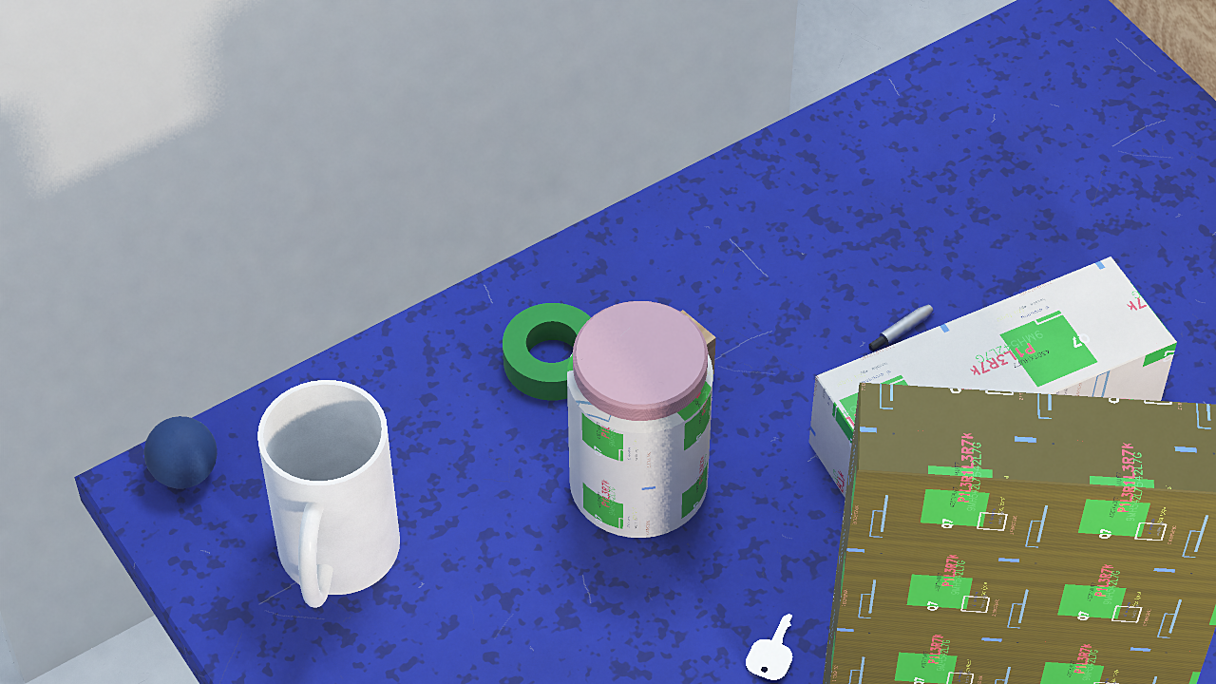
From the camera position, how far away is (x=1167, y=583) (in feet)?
4.344

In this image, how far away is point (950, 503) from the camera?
128.3 cm

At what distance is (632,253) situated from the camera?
1722 millimetres

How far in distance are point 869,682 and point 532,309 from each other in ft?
1.207

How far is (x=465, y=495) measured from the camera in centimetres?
161.0

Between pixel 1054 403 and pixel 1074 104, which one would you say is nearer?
pixel 1054 403

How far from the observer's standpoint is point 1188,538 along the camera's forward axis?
1.291 metres

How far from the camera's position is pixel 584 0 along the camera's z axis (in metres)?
2.134

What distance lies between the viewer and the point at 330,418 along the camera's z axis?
154.6 centimetres

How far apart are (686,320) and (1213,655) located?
0.357 m

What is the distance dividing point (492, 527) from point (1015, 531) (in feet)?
1.308

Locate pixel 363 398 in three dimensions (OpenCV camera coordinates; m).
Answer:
(-0.137, 0.032, 1.517)

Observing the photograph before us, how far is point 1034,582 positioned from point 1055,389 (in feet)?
0.854

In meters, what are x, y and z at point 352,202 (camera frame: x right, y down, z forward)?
(-0.202, -0.110, 2.144)

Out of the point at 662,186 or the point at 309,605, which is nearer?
the point at 309,605

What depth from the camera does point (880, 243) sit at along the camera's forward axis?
5.663 ft
